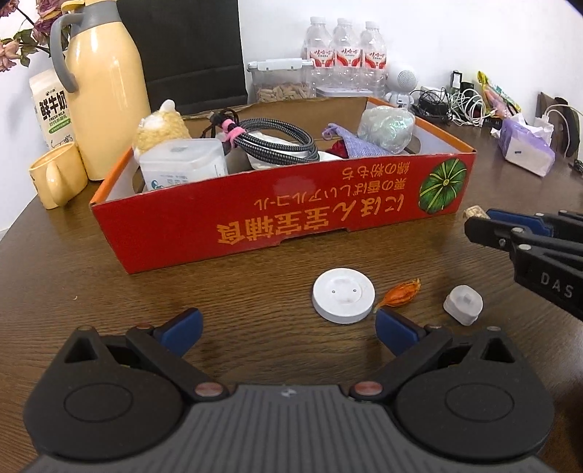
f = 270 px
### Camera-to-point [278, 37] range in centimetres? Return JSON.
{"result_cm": 47.3}

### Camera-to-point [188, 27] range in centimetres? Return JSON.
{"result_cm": 34.6}

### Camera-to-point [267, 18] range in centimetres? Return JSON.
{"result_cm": 43.9}

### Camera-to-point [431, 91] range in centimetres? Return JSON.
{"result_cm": 53.3}

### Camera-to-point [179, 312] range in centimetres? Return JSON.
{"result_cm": 17.3}

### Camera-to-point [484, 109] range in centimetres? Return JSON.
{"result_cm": 53.3}

